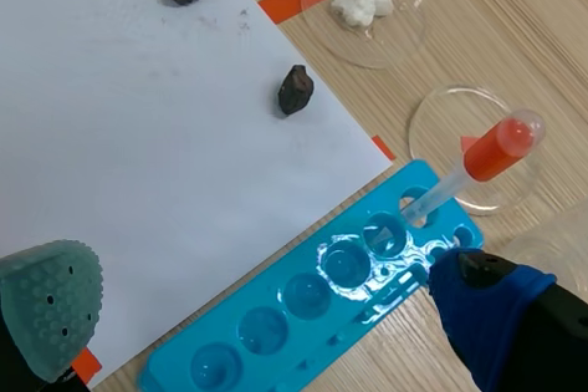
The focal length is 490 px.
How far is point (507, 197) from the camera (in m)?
0.321
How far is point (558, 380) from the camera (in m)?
0.083
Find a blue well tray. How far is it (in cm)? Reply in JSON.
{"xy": [294, 356], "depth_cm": 18.9}
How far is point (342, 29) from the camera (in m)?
0.323
